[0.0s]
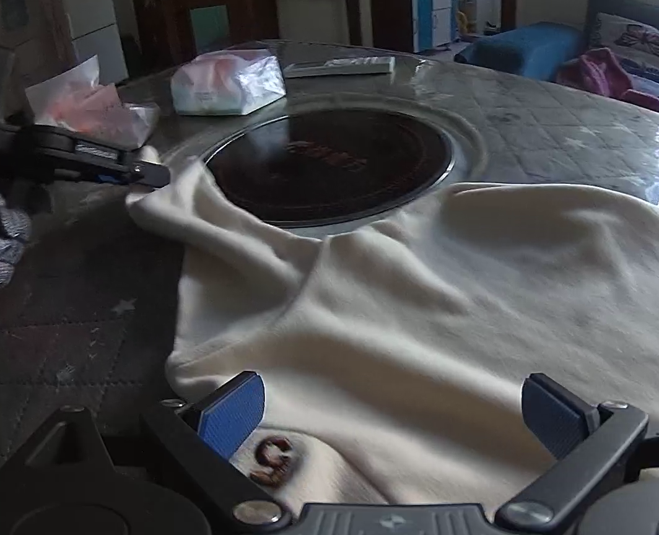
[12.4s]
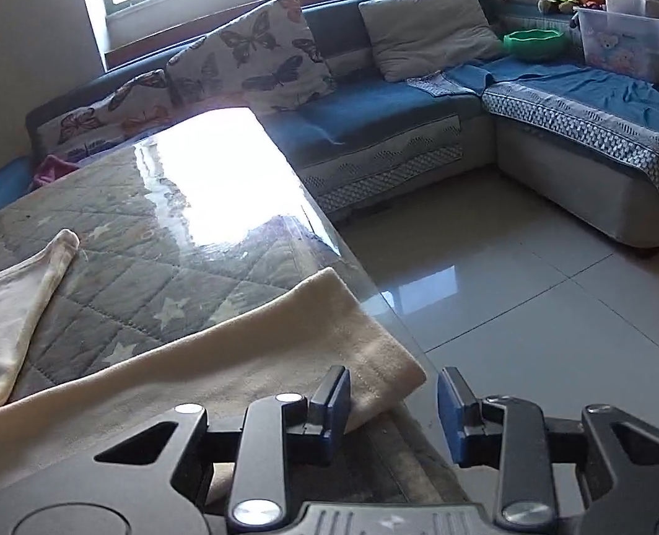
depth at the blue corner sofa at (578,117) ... 114.4 centimeters
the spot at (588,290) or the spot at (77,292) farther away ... the spot at (588,290)
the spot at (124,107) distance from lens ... 167.9 centimeters
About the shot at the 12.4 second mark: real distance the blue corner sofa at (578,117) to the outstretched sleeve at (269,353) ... 129.1 centimeters
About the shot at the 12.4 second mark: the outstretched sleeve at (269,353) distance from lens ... 19.9 centimeters
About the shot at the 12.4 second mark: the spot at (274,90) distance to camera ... 178.9 centimeters
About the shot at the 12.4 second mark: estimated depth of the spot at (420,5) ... 184.2 centimeters
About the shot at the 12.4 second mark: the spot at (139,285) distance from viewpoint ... 28.8 centimeters
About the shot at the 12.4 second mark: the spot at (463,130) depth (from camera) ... 152.6 centimeters
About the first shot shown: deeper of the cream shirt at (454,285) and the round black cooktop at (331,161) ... the round black cooktop
